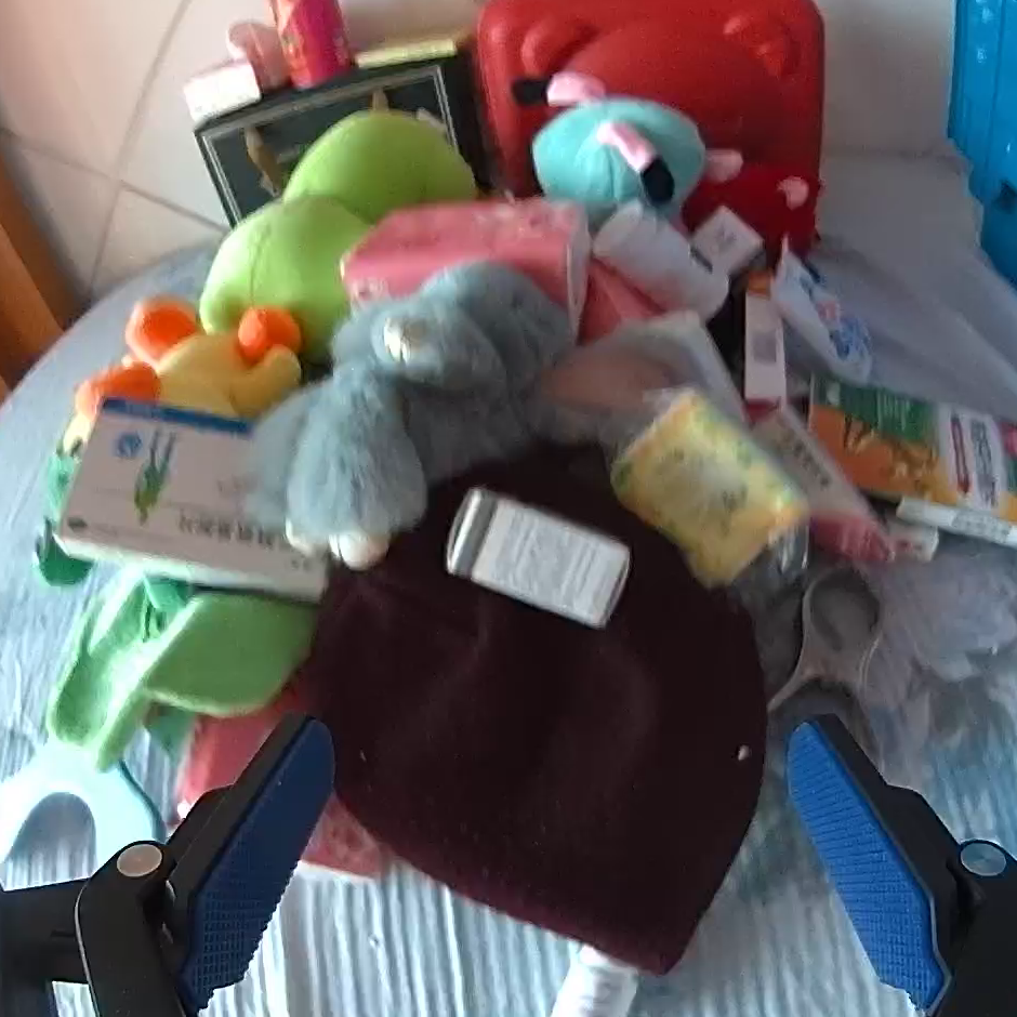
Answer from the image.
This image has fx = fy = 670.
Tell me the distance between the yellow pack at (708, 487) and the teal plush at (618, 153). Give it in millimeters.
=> Approx. 209 mm
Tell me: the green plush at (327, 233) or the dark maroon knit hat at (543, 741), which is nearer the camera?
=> The dark maroon knit hat
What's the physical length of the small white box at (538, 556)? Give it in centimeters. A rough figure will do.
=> Approx. 7 cm
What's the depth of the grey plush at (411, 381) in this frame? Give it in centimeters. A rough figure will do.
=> Approx. 23 cm
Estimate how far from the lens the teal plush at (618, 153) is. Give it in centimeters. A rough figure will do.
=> Approx. 33 cm
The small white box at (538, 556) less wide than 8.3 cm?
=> Yep
